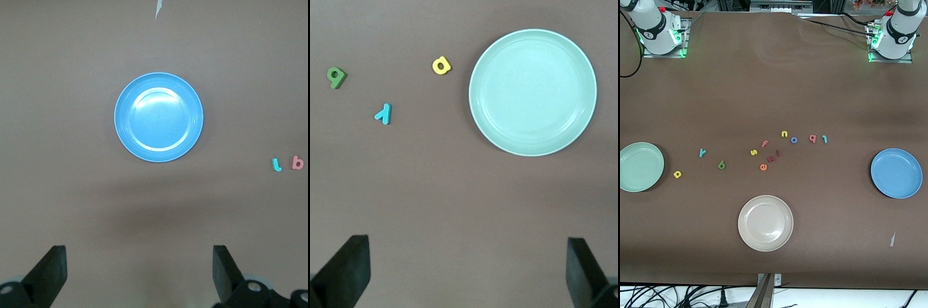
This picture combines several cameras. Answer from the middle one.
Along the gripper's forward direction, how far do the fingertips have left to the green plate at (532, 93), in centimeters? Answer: 39 centimeters more.
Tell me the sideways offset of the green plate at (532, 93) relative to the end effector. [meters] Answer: Close to 0.08 meters to the right.
